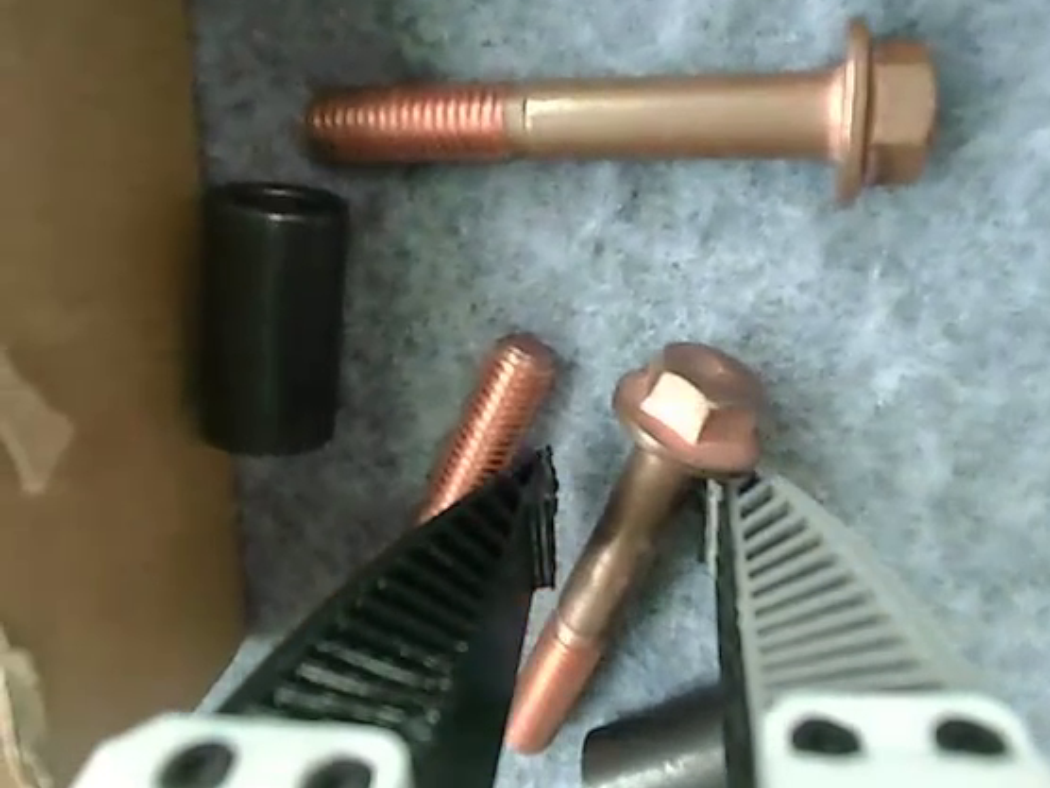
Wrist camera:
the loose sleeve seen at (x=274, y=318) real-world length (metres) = 0.037
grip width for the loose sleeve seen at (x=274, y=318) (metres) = 0.019
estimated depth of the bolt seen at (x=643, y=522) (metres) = 0.120
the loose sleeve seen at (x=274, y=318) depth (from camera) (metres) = 0.111
